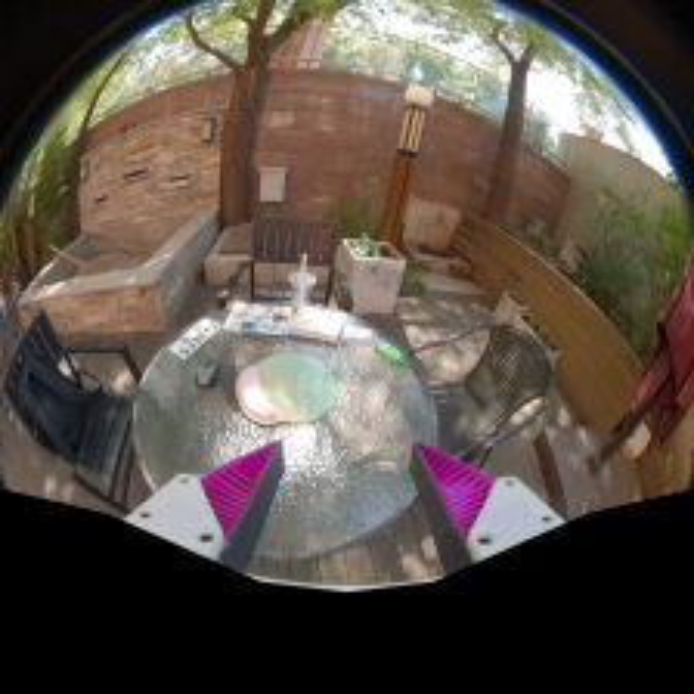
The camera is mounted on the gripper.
**Question:** The brick wall at pixel (x=311, y=140) or the spot at (x=432, y=336), farther from camera?
**Answer:** brick wall at pixel (x=311, y=140)

**Question:** Checking: how far is the pale round mat at pixel (x=286, y=385) from my camera right now, in metres?
**Answer:** 0.65

**Question:** Tell which is farther away: the white planter at pixel (x=376, y=274) or the spot at (x=156, y=227).
**Answer:** spot at (x=156, y=227)

